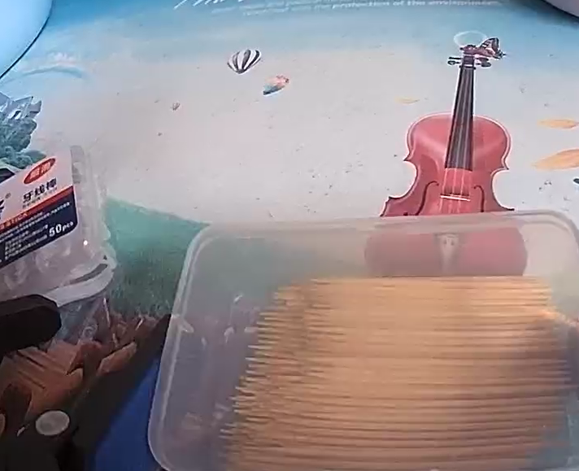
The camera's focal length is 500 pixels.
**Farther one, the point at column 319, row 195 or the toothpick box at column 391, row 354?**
The point at column 319, row 195

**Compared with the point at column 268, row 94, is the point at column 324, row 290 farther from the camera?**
No

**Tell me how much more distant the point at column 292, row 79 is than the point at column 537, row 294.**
10.7cm

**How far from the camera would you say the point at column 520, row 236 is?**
10.0cm

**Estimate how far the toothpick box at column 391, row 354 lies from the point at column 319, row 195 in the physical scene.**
7.4cm

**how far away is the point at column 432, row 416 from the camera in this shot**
8.7cm

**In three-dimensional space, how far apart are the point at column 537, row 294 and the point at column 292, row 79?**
14.3cm

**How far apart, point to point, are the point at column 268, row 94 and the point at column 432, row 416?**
14.9cm

